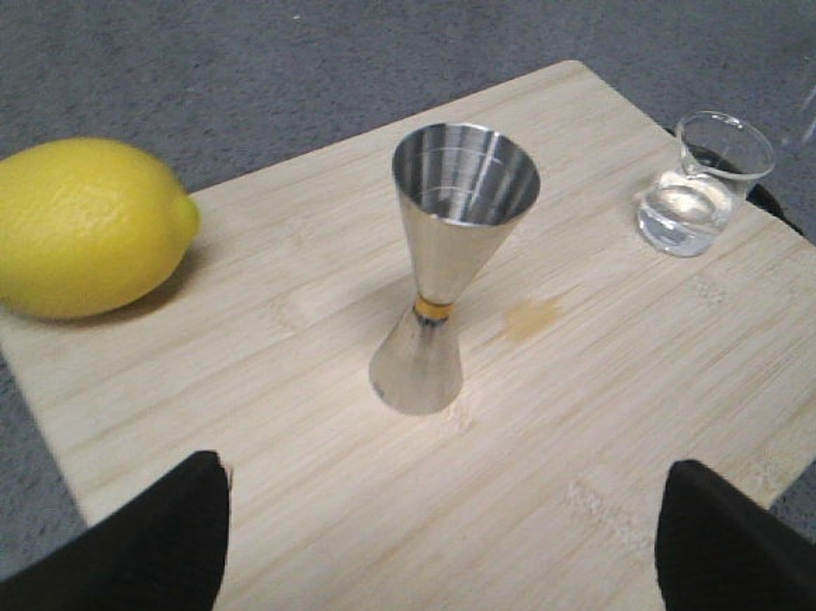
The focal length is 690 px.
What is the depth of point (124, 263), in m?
0.263
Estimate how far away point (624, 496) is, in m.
0.284
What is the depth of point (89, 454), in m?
0.259
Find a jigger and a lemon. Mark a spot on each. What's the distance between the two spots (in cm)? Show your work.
Jigger: pixel (443, 268), depth: about 23.1 cm
Lemon: pixel (89, 226), depth: about 25.3 cm
Difference across the image: about 12.9 cm
Depth difference = 25.3 - 23.1 = 2.2 cm
Total distance = sqrt(difference across the image^2 + depth difference^2) = sqrt(12.9^2 + 2.2^2) = 13.1 cm
